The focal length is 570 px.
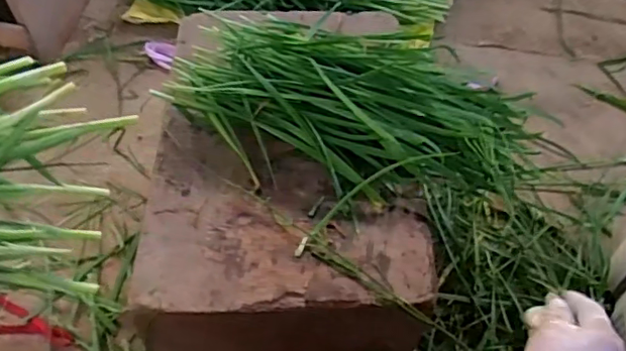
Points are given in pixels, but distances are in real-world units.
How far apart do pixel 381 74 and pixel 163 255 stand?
0.299m

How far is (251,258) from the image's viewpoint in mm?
563

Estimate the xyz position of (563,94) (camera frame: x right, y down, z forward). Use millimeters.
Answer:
(431, -140, 987)

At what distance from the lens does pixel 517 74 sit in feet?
3.342

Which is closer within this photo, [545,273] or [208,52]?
[208,52]

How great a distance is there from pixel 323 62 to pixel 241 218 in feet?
0.644

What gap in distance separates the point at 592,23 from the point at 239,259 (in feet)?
2.899

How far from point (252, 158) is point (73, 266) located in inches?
12.93

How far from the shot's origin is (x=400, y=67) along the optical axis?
0.637 m

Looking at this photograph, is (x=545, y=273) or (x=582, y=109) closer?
(x=545, y=273)

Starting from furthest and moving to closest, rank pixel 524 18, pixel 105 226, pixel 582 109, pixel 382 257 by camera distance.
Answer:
pixel 524 18 → pixel 582 109 → pixel 105 226 → pixel 382 257

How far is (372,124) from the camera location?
0.607 meters

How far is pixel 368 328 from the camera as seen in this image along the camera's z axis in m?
0.597

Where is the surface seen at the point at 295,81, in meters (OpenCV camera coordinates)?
(-0.019, -0.104, 0.630)

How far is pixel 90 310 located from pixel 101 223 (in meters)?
0.135

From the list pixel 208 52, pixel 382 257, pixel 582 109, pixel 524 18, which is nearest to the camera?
pixel 382 257

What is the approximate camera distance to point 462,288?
0.757 m

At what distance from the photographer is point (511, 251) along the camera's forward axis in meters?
0.790

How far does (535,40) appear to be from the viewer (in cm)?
106.9

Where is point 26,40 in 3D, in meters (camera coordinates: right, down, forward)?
(-0.466, -0.219, 0.935)

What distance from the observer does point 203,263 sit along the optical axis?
0.558 m

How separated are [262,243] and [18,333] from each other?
0.377m
